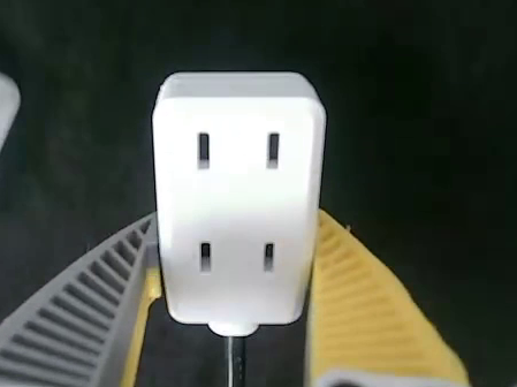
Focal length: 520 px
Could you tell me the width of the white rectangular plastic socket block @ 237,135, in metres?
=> 0.032
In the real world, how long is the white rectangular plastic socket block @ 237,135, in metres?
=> 0.059
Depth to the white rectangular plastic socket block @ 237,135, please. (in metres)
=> 0.098
